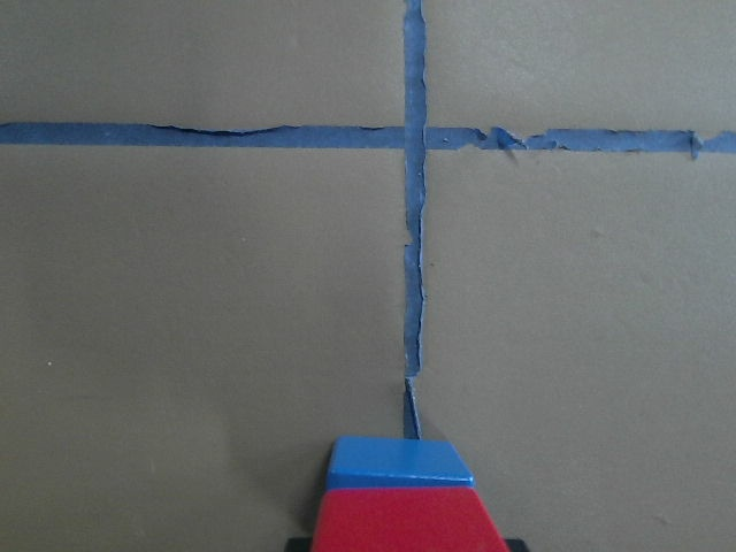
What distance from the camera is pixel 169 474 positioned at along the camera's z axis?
0.228 meters

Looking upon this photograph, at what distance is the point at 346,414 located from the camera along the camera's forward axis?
0.759ft

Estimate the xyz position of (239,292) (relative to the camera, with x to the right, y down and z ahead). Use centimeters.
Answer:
(-5.6, 0.6, 23.3)

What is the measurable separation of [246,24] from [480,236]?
0.462 ft

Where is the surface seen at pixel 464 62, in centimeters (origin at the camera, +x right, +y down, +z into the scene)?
(4.3, -9.7, 24.1)

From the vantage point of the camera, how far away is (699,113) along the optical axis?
9.53 inches

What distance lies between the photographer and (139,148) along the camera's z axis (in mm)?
235

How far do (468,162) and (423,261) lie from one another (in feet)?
0.160

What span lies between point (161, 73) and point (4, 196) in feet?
0.286

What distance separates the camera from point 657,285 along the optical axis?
0.238 meters

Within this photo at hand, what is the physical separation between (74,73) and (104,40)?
0.020 m

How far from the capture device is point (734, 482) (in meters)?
0.234

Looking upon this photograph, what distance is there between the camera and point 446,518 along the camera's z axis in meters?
0.157

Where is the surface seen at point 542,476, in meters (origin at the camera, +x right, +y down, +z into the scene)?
(0.075, 0.086, 0.232)

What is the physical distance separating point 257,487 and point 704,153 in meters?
0.248

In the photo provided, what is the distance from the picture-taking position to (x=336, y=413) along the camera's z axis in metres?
0.231

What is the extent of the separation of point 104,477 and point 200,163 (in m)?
0.141

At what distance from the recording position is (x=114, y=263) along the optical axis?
23.3 cm
